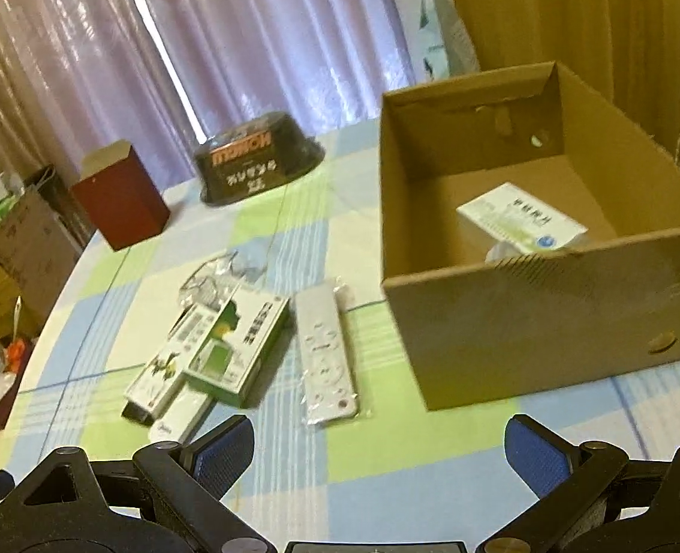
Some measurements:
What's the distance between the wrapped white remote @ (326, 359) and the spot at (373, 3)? 134.4 cm
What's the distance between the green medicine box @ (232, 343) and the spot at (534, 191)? 36.0 cm
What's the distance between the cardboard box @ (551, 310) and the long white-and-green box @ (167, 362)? 33.8 cm
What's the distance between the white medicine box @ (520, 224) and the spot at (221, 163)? 44.8 cm
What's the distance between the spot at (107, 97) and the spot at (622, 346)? 175.0 cm
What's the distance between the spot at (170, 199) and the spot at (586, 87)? 69.9 cm
